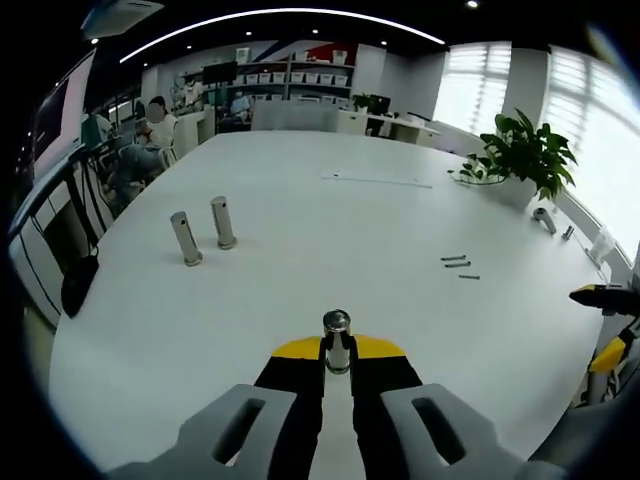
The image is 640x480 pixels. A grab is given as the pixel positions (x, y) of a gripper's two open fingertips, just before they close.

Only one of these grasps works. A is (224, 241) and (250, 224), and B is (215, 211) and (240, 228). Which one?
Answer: B

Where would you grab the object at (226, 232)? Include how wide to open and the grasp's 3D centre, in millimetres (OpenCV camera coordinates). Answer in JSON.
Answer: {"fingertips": [[206, 226], [238, 218]], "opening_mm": 42, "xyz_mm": [-133, -27, 230]}

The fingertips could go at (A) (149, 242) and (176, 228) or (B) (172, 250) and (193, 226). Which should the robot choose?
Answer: B

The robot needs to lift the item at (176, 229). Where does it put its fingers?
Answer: [[170, 245], [200, 231]]

